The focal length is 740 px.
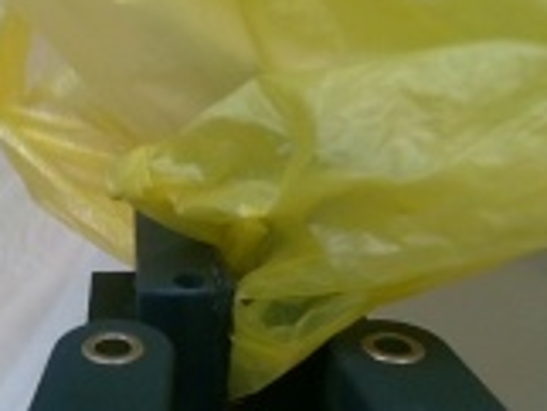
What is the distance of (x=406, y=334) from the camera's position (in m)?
0.082

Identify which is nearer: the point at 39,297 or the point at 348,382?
the point at 348,382

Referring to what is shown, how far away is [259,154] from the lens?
91 mm

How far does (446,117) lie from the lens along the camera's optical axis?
8.6 centimetres

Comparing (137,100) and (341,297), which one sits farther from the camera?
(137,100)

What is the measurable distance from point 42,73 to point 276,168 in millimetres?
61

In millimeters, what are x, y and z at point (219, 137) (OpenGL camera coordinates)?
(-7, 8, -92)

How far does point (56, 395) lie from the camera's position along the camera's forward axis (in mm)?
64

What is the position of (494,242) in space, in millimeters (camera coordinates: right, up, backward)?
(23, -4, -84)

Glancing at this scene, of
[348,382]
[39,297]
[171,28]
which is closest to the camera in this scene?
[348,382]

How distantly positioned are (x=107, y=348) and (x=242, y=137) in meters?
0.032

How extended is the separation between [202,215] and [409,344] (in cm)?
2.9

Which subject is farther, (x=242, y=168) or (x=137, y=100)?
(x=137, y=100)

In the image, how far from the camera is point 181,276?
8.3cm

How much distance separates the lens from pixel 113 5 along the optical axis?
0.104m

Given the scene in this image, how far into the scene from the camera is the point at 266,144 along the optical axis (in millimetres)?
91

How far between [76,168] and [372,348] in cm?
6.2

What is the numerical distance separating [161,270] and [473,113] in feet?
0.127

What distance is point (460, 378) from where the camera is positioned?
75 millimetres

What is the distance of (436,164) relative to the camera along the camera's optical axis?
0.275 ft

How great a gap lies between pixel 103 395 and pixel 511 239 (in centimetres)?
4.7

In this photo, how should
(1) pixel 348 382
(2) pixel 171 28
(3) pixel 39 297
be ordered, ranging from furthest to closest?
(3) pixel 39 297, (2) pixel 171 28, (1) pixel 348 382

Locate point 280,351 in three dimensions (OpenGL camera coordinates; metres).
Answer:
(0.000, -0.016, -0.083)
